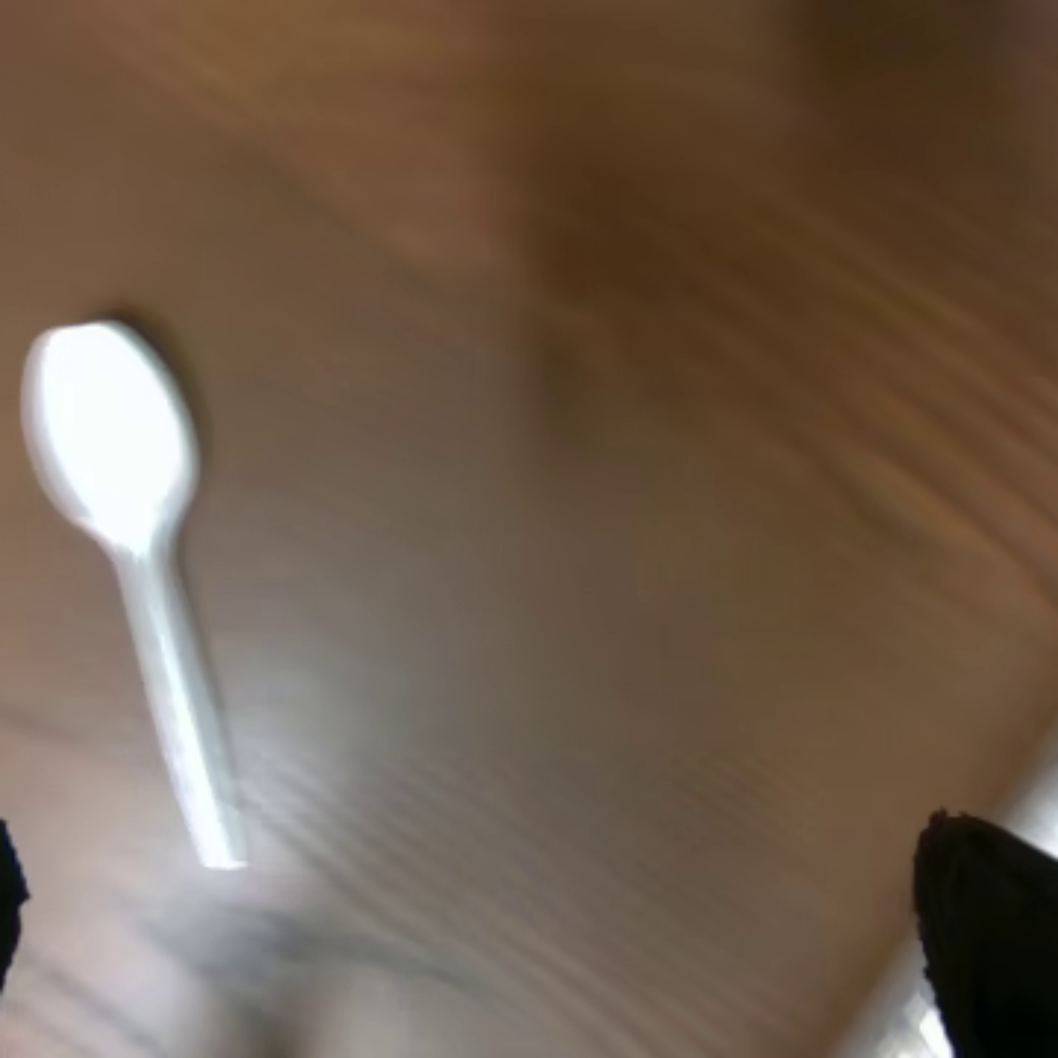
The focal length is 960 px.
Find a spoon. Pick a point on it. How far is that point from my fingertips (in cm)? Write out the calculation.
Where the fingertips would meet: at (447, 868), depth ≈ 9.5 cm
Spoon: at (107, 412), depth ≈ 28.1 cm
Forward = object depth − fingertip depth = 28.1 − 9.5 = 18.6 cm
Right of the fingertips ≈ -10.2 cm
Down from the fingertips ≈ -6.8 cm
Distance = √(forward² + right² + down²) = √(18.6² + (-10.2)² + (-6.8)²) = 22.3 cm
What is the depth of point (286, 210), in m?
0.28
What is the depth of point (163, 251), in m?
0.29
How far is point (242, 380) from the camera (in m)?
0.29
